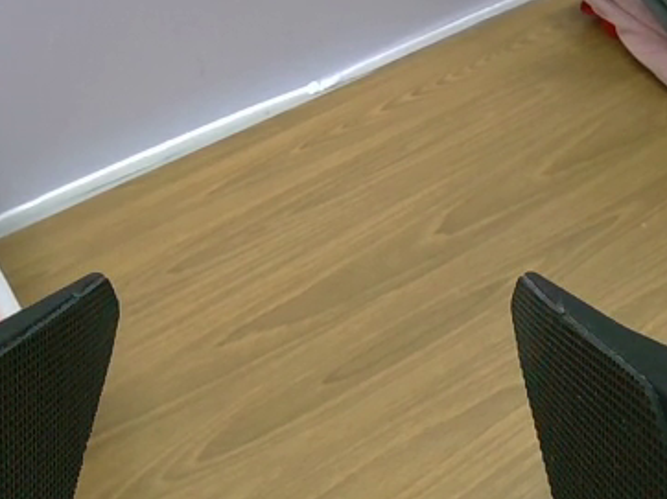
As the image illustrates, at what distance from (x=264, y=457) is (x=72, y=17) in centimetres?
39.9

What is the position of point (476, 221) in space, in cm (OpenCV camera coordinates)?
(11.4, -2.3, 57.5)

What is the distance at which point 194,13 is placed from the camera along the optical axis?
0.652 m

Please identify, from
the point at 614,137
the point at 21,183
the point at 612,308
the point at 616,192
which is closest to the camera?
the point at 612,308

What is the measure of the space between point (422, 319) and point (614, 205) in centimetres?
18.5

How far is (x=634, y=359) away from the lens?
9.7 cm

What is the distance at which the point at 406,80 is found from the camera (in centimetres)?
73.1

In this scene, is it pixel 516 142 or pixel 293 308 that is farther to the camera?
pixel 516 142

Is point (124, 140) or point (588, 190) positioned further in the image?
point (124, 140)

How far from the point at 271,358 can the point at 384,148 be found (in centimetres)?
23.9

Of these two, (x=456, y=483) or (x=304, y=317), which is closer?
(x=456, y=483)

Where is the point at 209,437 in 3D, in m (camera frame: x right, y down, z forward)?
(-0.081, 0.122, 0.482)

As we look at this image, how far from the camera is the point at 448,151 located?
0.641 meters

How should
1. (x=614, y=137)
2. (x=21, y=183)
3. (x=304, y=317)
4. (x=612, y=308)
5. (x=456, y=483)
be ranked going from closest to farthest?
(x=456, y=483) < (x=612, y=308) < (x=304, y=317) < (x=614, y=137) < (x=21, y=183)

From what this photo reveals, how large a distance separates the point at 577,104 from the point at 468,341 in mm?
288

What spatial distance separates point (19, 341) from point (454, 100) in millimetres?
627

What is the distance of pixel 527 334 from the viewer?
14.2 centimetres

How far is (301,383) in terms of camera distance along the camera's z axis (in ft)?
1.635

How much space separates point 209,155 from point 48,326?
58.8 centimetres

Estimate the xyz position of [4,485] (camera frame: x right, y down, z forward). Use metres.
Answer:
(-0.047, 0.033, 0.105)

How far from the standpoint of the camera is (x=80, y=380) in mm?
133

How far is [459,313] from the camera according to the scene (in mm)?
517

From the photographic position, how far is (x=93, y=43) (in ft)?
2.051
